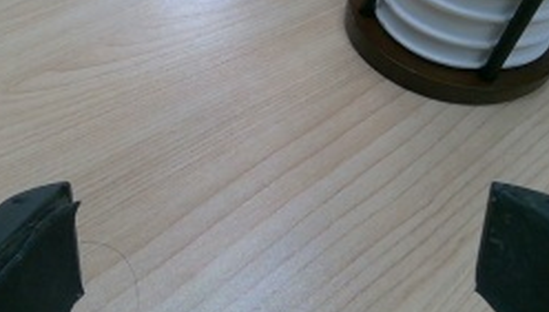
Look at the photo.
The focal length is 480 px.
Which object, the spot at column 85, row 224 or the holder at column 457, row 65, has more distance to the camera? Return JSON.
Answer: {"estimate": "holder at column 457, row 65"}
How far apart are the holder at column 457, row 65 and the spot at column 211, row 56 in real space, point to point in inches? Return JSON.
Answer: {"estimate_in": 4.4}
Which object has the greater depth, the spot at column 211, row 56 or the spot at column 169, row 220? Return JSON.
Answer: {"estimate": "spot at column 211, row 56"}
